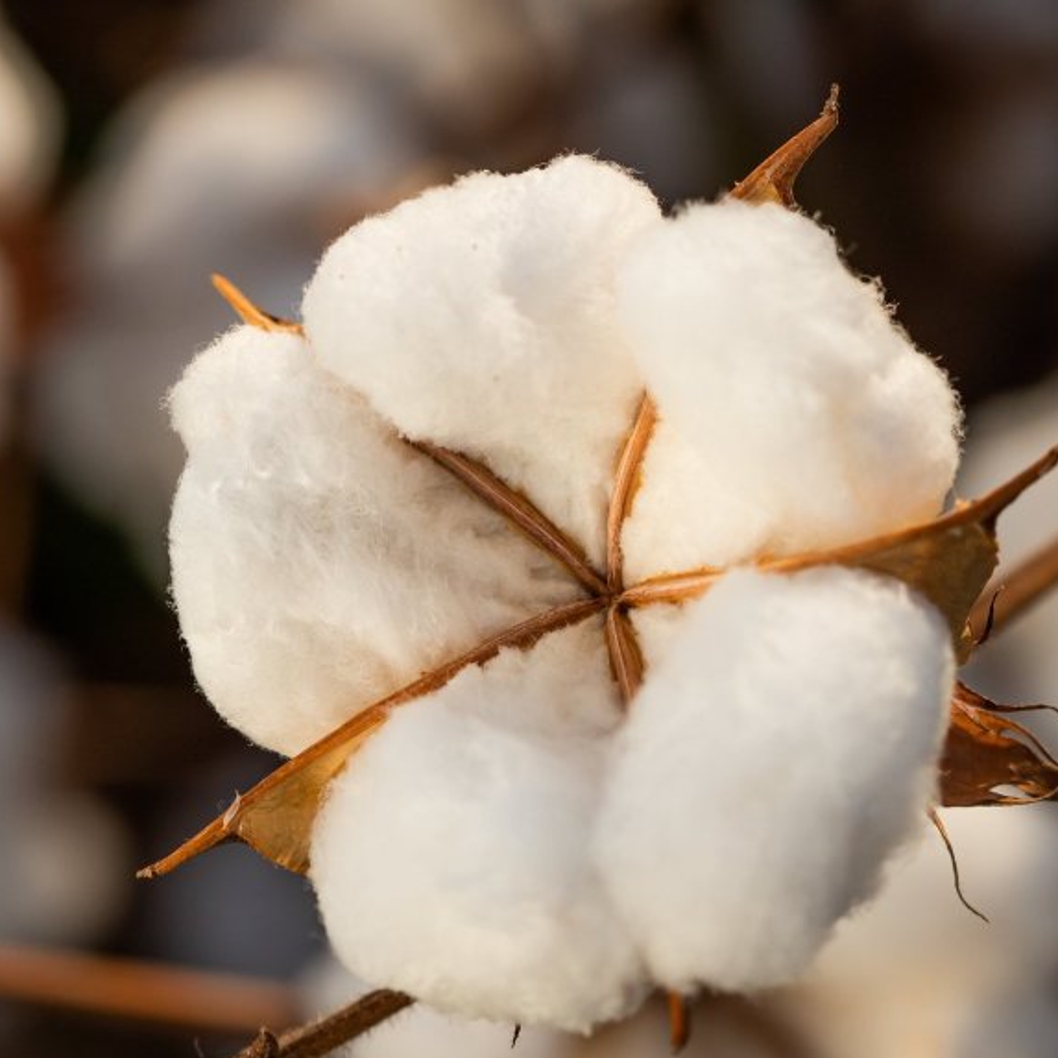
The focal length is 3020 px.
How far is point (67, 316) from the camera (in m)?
0.47
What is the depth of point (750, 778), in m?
0.24
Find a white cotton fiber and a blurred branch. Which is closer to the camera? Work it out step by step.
White cotton fiber: at (325, 545), depth: about 25.4 cm
Blurred branch: at (12, 972), depth: about 36.4 cm
Compare the depths: 25.4 < 36.4
Closer to the camera: white cotton fiber
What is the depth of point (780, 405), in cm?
24.0
